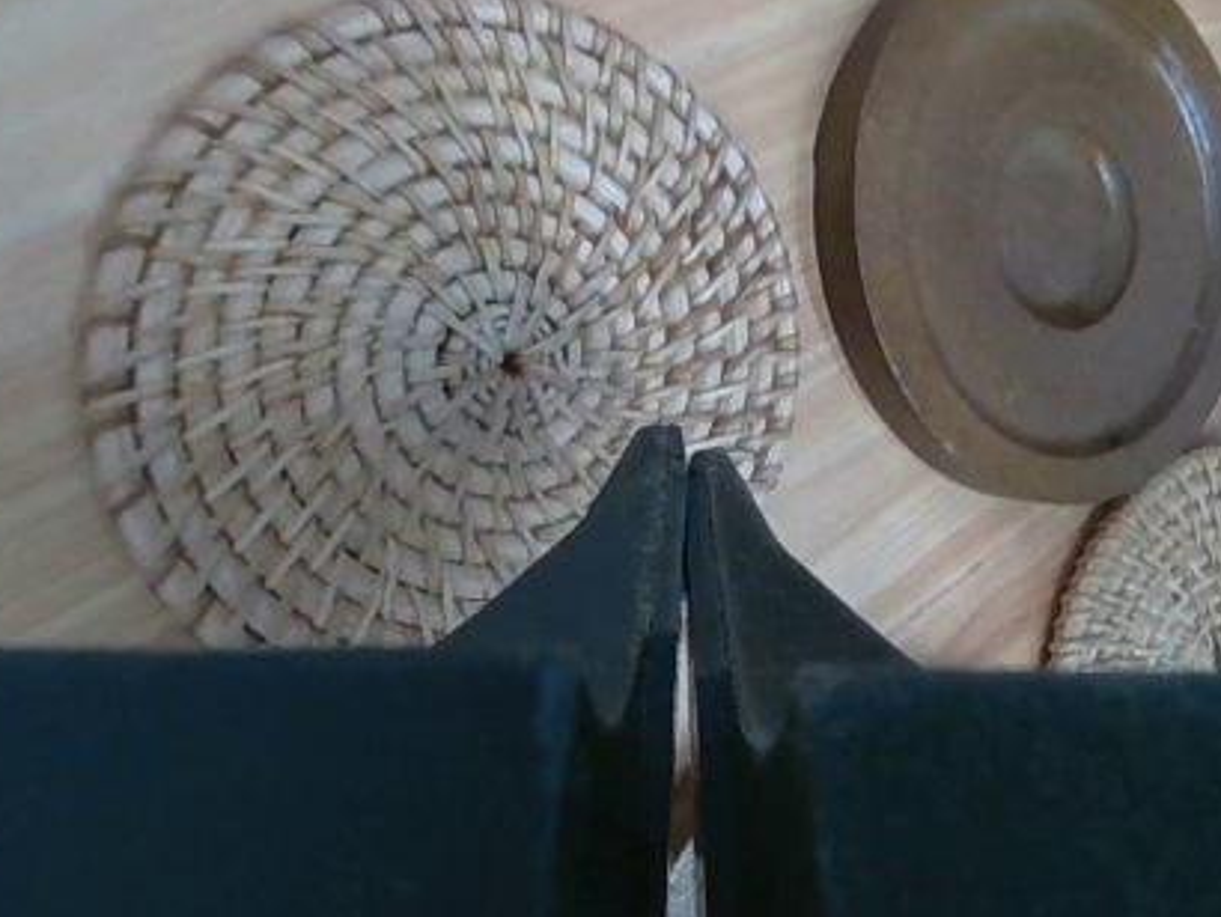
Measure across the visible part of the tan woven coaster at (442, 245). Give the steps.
True size ≈ 10.6 cm
Opposite edges: (92, 457), (742, 158)
Size in pixels = sqrt((742 - 92)^2 + (457 - 158)^2) = 715 px
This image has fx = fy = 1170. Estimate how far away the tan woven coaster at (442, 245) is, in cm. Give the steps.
Distance from the camera = focal length * true size / size in pixels = 1170 * 10.6 / 715 = 17.3 cm
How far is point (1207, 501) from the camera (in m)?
0.26
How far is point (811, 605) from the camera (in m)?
0.09
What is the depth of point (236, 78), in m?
0.16
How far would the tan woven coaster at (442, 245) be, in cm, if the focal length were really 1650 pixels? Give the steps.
Distance from the camera = focal length * true size / size in pixels = 1650 * 10.6 / 715 = 24.5 cm
